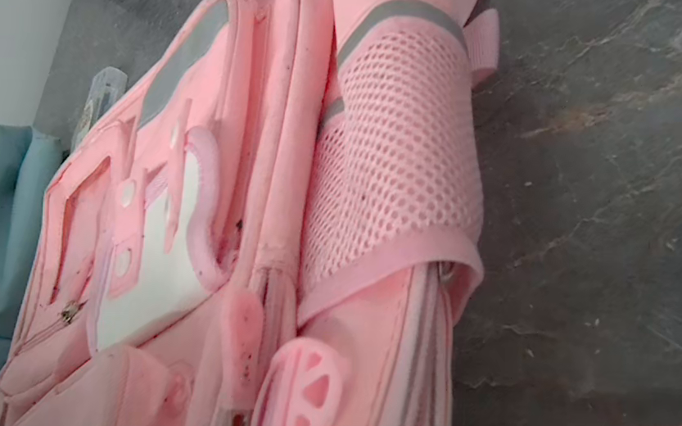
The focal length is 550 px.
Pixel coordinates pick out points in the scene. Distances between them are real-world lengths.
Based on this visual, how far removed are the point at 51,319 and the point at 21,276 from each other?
214mm

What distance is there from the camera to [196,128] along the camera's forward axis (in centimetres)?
21.3

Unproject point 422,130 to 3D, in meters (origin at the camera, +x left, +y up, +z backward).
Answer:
(-0.024, 0.021, -0.153)

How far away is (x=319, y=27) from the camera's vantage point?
0.642 ft

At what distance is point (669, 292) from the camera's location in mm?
176

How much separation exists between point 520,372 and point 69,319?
251 mm

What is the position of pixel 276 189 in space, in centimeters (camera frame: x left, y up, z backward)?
(1.9, 0.7, -17.6)

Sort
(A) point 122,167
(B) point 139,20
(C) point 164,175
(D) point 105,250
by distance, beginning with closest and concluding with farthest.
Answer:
(C) point 164,175
(D) point 105,250
(A) point 122,167
(B) point 139,20

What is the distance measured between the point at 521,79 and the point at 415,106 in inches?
4.29

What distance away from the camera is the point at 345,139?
0.558 ft

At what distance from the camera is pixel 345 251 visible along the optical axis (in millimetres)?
152

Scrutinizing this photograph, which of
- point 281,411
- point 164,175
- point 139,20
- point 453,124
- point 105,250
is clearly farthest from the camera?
point 139,20

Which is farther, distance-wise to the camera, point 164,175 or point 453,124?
point 164,175

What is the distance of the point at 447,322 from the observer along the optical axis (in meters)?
0.139

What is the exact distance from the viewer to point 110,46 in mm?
623

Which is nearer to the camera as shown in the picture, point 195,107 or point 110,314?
point 195,107

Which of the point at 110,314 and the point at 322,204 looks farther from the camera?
the point at 110,314

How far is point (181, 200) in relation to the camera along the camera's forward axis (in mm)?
215

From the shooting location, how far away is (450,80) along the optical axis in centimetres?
16.7

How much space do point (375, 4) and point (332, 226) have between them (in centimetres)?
7.3

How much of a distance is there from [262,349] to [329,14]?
0.367 ft

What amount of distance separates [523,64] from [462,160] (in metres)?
0.116

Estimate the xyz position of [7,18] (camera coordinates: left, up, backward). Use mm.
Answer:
(432, 238, -785)
